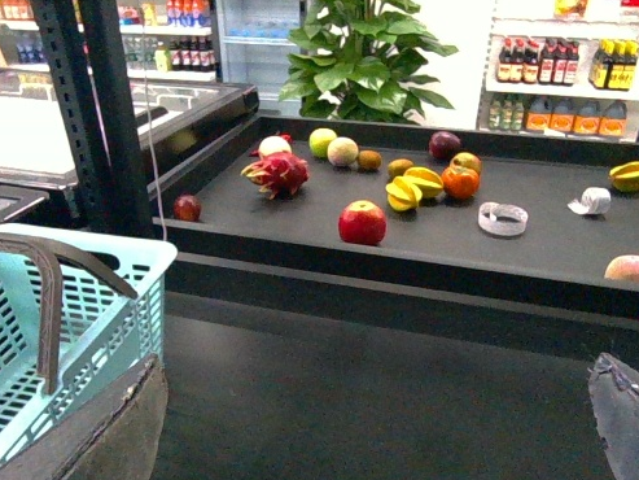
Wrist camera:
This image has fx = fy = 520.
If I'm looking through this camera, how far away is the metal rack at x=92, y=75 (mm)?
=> The depth of the metal rack at x=92, y=75 is 817mm.
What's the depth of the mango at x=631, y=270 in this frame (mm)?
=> From the viewpoint of this photo, the mango at x=631, y=270 is 814mm away.
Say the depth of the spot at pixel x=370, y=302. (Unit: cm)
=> The distance between the lens and the spot at pixel x=370, y=302 is 78.0cm.
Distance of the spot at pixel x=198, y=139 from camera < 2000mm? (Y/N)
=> Y
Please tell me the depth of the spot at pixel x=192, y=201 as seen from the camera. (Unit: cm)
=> Along the camera's viewing axis, the spot at pixel x=192, y=201 is 109.6cm out.
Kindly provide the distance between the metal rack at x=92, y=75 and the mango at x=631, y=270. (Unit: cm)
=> The straight-line distance between the metal rack at x=92, y=75 and the mango at x=631, y=270 is 91.1cm.
